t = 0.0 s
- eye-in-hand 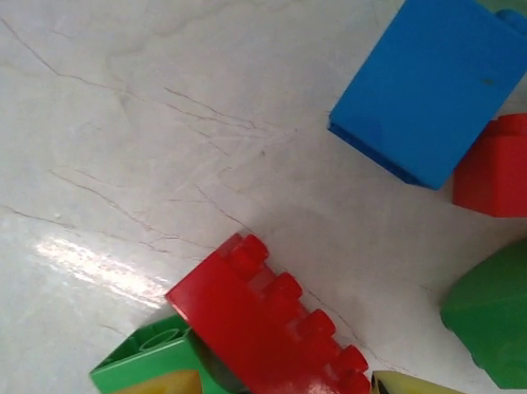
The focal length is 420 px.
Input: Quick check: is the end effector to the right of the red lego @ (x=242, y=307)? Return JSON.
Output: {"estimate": true}
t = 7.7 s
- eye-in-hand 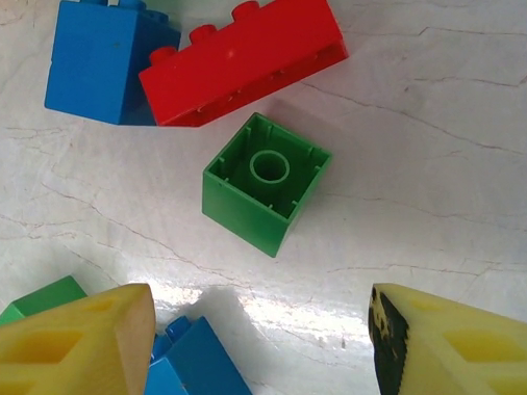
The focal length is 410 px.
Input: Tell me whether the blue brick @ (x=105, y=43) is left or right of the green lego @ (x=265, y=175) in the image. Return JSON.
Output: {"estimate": "left"}
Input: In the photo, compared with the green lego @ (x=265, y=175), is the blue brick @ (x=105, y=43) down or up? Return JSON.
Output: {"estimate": "up"}
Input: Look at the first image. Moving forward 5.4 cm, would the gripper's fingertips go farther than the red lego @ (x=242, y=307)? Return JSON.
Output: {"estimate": true}
